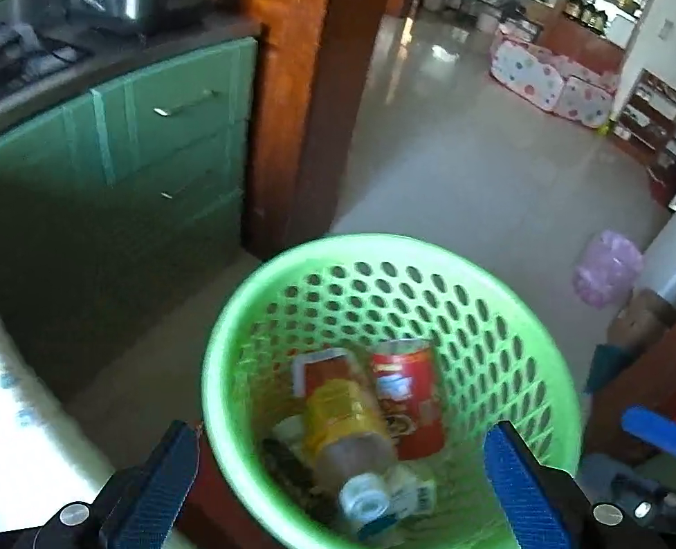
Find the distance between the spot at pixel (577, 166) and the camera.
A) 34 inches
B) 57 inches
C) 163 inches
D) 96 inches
D)
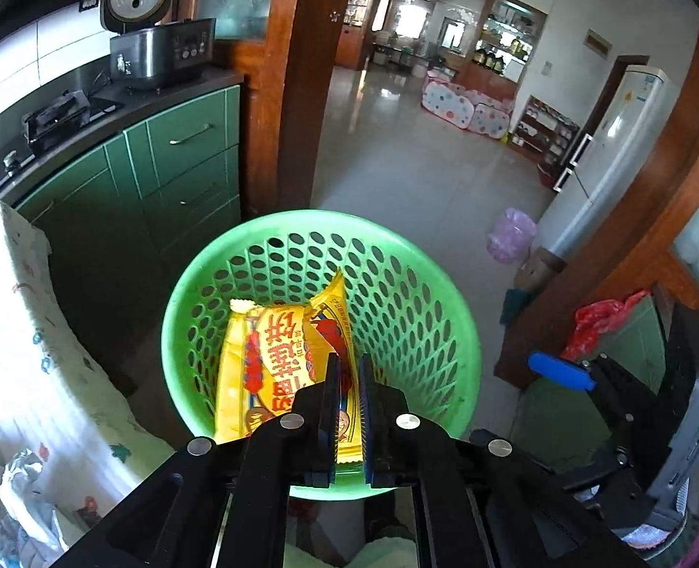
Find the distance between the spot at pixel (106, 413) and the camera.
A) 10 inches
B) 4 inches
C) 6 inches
C)
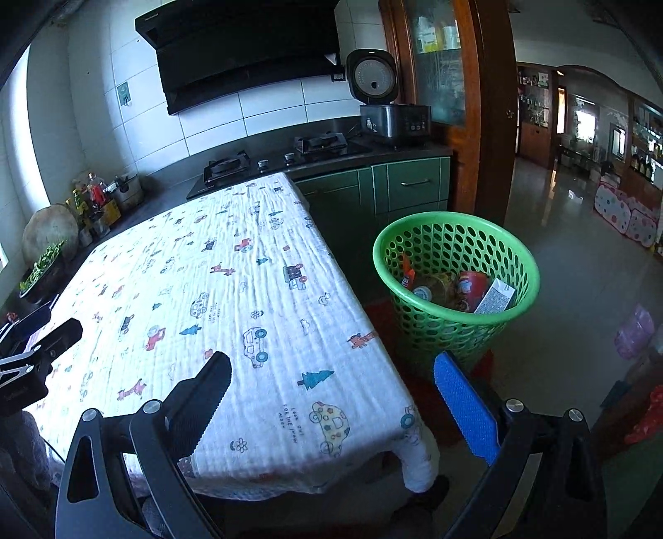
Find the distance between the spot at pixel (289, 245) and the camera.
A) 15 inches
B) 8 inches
A)
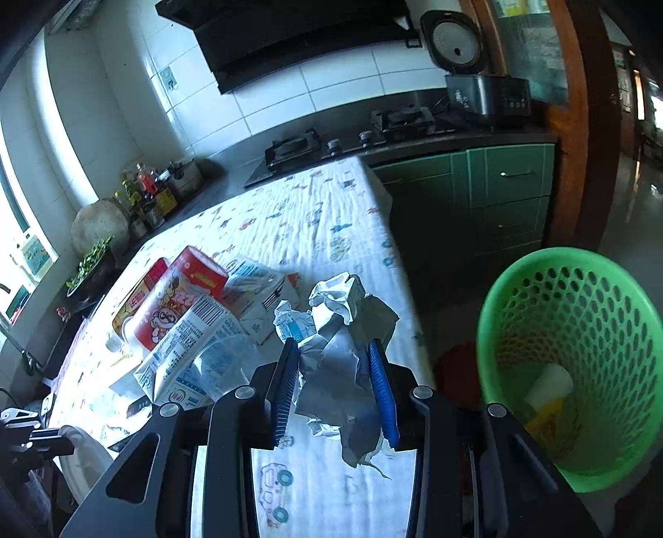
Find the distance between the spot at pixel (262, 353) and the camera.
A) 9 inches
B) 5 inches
A)
